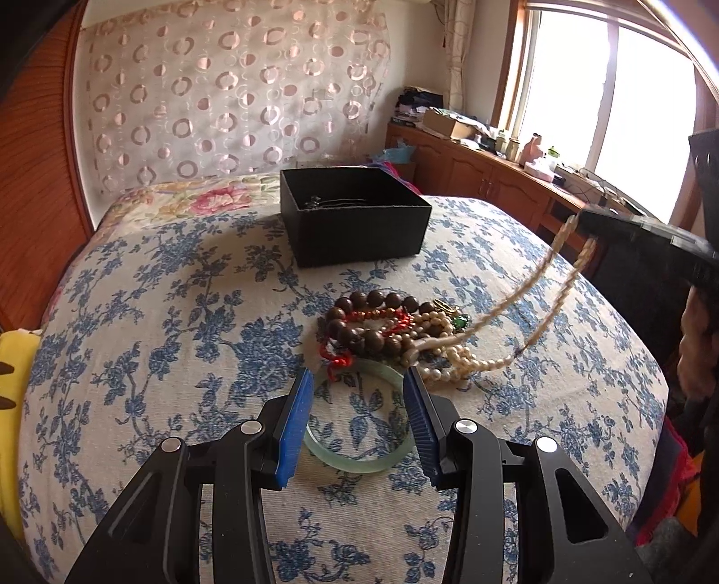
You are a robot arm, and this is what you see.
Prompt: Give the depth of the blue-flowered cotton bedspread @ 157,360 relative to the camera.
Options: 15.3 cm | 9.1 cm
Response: 15.3 cm

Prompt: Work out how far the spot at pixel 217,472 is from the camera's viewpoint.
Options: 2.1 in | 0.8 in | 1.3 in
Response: 2.1 in

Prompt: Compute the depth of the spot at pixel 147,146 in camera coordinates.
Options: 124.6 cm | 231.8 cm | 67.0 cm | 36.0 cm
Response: 124.6 cm

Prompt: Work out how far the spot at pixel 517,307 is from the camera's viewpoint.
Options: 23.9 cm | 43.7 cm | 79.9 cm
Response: 23.9 cm

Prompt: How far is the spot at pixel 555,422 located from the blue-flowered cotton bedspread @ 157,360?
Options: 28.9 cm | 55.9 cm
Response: 28.9 cm

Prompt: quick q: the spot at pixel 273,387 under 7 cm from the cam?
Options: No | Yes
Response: No

